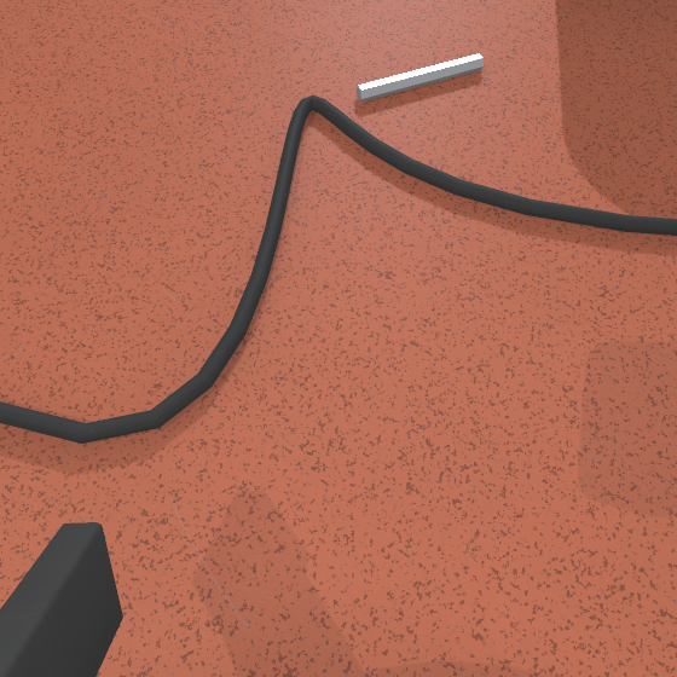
- axial distance tip to the driver bit (millimeters): 144
- in-plane offset from the gripper's centerline to the driver bit (millimeters; positive means right and down): [17, -93]
- fingertips → pixel (348, 136) (millimeters): 143
- pixel (553, 427) horizontal offset from tool tip (millimeters; positive means right): 43
- distance from camera to pixel (669, 502) (millimeters): 130
